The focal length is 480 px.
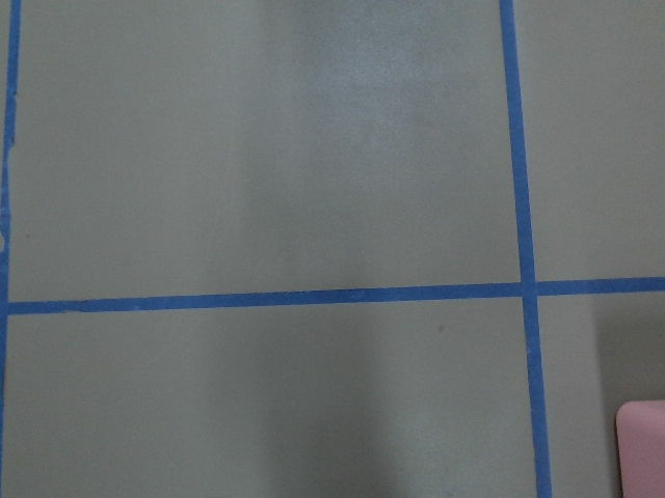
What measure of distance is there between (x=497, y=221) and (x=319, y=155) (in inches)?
5.48

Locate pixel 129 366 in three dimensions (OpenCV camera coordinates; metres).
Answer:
(-0.154, 0.090, 0.362)

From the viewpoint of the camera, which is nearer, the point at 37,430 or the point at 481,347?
the point at 481,347

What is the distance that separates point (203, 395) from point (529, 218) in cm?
27.0

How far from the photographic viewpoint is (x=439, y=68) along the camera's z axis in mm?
361

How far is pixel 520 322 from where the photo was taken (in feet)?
1.104

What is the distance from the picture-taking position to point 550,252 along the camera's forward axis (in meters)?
0.339

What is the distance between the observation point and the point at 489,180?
1.144ft

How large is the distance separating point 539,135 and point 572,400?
18.8 cm

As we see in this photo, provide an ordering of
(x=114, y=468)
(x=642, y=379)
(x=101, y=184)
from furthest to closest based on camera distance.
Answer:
(x=101, y=184) → (x=114, y=468) → (x=642, y=379)

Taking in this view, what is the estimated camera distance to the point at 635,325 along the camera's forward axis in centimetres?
32.8

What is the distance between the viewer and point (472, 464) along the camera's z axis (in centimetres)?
33.0

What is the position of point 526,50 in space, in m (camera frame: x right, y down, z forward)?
(0.143, -0.146, 0.356)

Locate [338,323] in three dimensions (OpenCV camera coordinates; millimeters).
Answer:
(3, 55, 349)

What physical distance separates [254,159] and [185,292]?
0.114m

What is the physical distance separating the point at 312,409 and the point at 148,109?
0.868 feet

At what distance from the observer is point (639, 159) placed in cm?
33.9

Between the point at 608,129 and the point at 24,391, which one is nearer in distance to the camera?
the point at 608,129

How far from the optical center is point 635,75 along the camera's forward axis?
34.6 cm

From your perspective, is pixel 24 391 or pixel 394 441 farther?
pixel 24 391

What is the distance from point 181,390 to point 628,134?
374 millimetres

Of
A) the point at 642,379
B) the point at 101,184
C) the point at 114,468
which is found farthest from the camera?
the point at 101,184

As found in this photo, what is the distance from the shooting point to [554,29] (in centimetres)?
35.5
